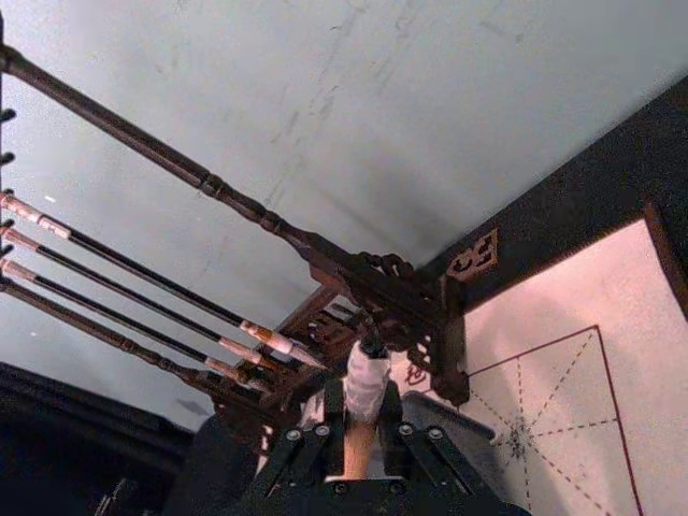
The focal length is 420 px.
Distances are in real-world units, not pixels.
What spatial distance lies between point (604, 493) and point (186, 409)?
2.864 ft

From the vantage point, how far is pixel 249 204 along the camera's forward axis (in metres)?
0.254

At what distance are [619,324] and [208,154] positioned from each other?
331mm

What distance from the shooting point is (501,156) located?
320 millimetres

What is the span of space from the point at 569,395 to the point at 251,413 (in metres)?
0.330

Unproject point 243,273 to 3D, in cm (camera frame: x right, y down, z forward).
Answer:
(-11.5, 1.8, 49.9)

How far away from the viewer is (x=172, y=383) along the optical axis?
0.805m

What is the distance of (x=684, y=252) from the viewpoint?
0.652 feet

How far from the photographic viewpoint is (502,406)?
0.797 ft

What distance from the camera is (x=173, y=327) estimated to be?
634 mm

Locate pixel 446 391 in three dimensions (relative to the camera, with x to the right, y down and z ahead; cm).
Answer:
(6.6, 8.4, 26.7)

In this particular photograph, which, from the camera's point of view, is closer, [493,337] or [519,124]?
[493,337]

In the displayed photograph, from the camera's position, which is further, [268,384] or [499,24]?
[268,384]

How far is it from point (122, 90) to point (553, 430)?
0.386 m

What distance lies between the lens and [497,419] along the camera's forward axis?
0.791 feet

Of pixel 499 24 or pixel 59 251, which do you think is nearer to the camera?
pixel 499 24

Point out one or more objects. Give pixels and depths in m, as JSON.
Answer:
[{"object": "white cap", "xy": [366, 382], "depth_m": 0.142}]

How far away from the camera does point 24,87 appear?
0.362 metres
